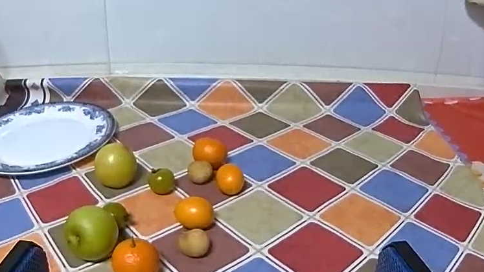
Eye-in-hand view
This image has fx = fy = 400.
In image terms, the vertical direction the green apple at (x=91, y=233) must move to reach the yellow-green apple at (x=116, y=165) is up.
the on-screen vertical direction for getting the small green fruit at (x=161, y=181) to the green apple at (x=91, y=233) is down
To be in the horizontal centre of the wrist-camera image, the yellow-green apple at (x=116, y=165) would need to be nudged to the right.
